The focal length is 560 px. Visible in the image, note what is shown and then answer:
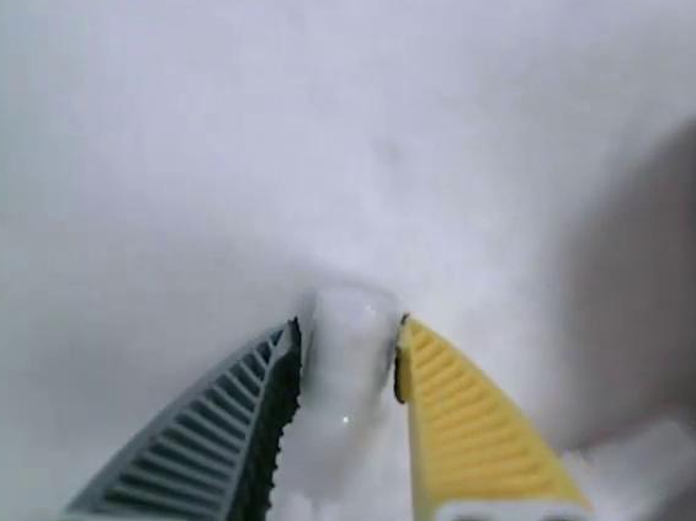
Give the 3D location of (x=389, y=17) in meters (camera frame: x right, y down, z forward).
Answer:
(0.008, -0.049, 0.112)

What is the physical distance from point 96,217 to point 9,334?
0.040 metres

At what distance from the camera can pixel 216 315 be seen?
0.446 ft

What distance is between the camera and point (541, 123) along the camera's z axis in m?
0.120

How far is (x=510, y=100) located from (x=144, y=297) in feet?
0.310

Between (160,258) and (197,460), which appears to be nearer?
(197,460)

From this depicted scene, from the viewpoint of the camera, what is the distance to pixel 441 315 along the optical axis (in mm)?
135

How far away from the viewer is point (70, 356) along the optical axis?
140 millimetres

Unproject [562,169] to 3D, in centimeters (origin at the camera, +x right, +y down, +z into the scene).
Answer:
(4.7, -2.0, 12.3)

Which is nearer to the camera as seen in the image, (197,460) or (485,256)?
(197,460)

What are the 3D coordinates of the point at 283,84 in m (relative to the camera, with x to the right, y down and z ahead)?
(-0.013, -0.037, 0.117)

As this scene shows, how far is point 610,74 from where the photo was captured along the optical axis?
0.381ft

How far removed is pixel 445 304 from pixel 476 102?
4.7 cm

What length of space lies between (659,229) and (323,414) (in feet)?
0.286

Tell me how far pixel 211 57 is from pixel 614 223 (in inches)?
3.74

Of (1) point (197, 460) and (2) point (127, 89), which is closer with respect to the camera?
(1) point (197, 460)

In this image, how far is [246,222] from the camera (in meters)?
0.127

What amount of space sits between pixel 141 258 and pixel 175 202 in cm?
1.6

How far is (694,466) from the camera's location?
0.134 m

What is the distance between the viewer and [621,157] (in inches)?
4.81

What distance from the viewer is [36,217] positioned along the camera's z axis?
127mm
